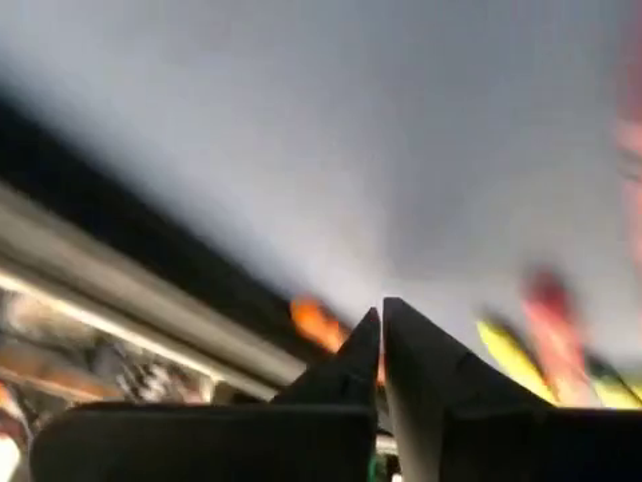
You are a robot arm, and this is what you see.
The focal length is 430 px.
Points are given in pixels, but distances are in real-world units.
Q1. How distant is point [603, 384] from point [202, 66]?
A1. They're about 6.2 in apart.

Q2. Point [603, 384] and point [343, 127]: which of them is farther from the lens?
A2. Point [603, 384] is the farther one.

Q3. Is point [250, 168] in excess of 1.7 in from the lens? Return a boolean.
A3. true

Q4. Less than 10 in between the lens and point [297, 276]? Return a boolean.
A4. true

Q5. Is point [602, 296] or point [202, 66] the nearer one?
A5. Point [202, 66] is nearer the lens.

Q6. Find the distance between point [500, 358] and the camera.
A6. I'd estimate 5.5 in.

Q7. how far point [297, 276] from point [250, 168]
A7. Best guess: 2.0 in.

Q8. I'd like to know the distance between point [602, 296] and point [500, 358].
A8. approx 1.9 in

